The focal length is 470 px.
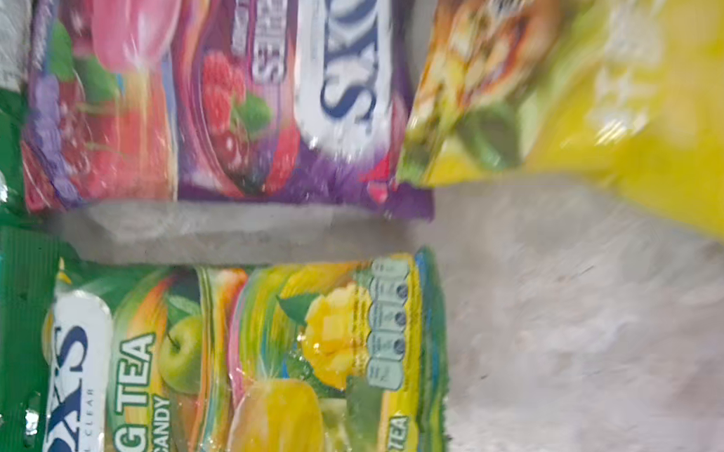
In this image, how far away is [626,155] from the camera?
0.150 m

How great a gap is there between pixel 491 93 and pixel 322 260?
8.2 centimetres

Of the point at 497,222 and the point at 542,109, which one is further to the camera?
the point at 497,222

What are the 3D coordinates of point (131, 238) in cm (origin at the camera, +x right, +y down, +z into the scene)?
(-9.6, 0.7, 19.8)

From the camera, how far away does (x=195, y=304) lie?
15.4cm

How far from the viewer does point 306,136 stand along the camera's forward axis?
0.568ft

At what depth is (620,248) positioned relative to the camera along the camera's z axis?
7.10 inches

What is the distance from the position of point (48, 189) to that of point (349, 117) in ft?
0.386

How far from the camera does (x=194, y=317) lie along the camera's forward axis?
152mm

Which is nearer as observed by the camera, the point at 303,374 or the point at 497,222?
the point at 303,374

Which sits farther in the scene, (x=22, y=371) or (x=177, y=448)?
(x=22, y=371)

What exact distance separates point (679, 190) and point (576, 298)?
0.046 meters

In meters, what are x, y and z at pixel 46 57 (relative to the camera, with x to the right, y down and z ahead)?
(-0.115, -0.055, 0.186)

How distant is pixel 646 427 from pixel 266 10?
0.646ft

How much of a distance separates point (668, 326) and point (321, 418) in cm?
13.3

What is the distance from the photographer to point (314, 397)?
140 mm

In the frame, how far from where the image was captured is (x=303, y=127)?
6.83 inches

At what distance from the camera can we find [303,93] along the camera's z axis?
17.6 cm

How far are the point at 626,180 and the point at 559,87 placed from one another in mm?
38

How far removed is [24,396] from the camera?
0.518 feet

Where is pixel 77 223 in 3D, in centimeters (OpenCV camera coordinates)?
(-12.1, 0.1, 20.2)
